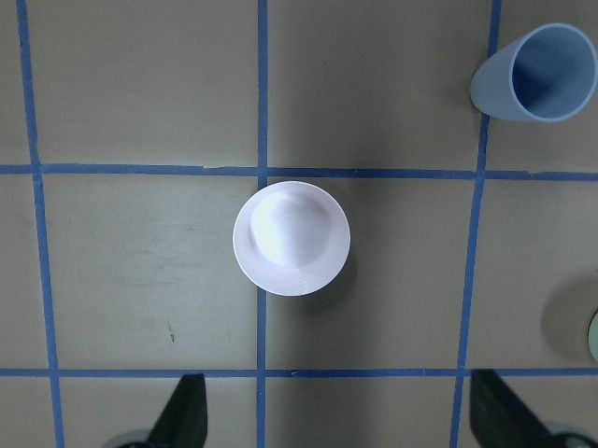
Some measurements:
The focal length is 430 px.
* **spatial distance the surface at (102,266) to the surface at (90,82):** 197 mm
* **the surface at (102,266) z-depth:** 484 mm
* **depth to the surface at (177,106):** 455 mm
